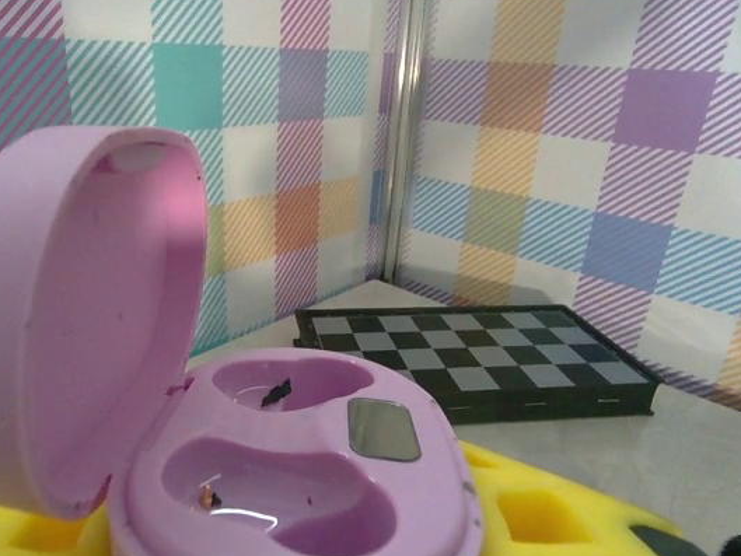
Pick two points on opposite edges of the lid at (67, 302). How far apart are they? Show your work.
Physical size ~ 3.9 cm
Edge pixels: (22, 508), (106, 128)
Apparent size = sqrt((106 - 22)**2 + (508 - 128)**2) = 389 px
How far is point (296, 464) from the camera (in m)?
0.066
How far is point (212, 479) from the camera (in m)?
0.067
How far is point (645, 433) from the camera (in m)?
0.539
